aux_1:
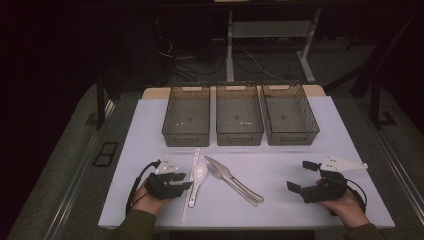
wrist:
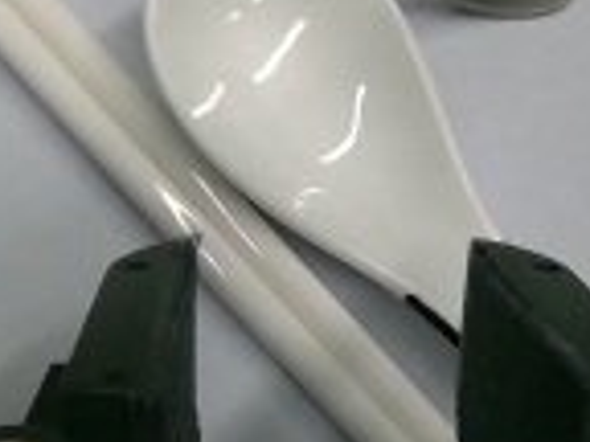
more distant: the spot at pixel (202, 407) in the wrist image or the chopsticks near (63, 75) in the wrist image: chopsticks near (63, 75) in the wrist image
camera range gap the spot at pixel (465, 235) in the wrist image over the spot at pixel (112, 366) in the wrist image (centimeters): 6
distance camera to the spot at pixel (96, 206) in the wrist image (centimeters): 14
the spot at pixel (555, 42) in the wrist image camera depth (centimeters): 17
